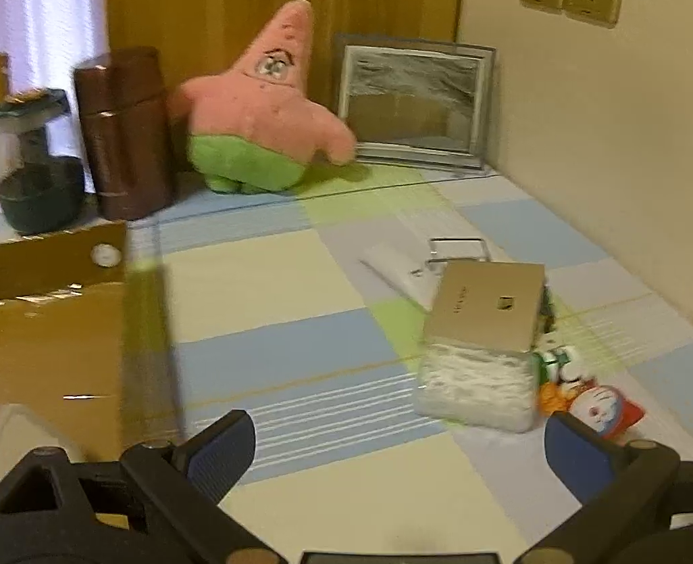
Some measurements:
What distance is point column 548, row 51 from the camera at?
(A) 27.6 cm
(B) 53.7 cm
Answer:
B
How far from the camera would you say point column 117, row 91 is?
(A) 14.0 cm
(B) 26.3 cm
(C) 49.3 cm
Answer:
C
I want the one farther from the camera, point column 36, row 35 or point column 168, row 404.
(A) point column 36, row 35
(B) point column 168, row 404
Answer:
A
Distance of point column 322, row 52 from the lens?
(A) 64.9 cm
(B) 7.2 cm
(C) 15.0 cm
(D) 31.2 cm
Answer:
A
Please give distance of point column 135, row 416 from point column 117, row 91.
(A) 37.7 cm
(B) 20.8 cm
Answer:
A
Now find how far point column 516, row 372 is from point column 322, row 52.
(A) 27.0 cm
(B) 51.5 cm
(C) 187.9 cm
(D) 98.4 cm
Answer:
B
